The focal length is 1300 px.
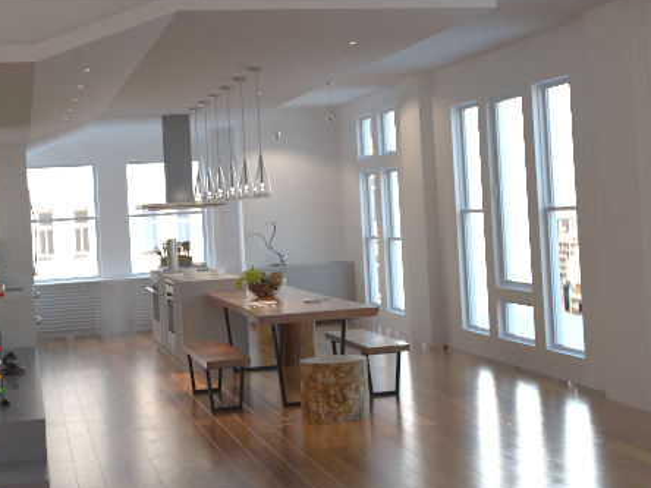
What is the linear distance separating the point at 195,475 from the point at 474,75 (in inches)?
218

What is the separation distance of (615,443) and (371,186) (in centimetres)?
862

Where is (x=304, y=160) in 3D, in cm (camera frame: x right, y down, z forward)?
(-27, -107, 1664)

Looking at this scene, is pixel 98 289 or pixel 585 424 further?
pixel 98 289

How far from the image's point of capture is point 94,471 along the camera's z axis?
25.1ft

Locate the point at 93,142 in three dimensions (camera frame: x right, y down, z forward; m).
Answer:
(-2.93, -1.28, 16.59)

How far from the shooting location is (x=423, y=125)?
12.9m

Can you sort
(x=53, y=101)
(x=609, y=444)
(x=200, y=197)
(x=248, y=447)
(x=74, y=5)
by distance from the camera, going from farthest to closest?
(x=200, y=197), (x=53, y=101), (x=248, y=447), (x=609, y=444), (x=74, y=5)

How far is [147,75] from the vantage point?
33.0 ft

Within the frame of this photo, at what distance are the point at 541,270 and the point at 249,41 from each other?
3.37m

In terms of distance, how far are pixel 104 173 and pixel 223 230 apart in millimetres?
1664

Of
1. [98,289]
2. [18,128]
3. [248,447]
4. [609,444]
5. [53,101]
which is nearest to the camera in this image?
[609,444]

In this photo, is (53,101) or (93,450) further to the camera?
(53,101)

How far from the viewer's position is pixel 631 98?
329 inches

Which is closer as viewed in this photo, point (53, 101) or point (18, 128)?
point (53, 101)

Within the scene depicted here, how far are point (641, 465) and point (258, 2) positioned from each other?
3189mm

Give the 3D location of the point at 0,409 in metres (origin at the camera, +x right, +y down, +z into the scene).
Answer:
(-1.87, 0.95, 7.74)

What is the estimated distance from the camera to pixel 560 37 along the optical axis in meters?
9.69

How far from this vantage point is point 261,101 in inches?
513

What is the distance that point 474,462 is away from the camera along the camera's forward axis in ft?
23.5

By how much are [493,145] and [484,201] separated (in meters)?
0.52

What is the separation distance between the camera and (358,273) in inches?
638

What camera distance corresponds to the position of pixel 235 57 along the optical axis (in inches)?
361
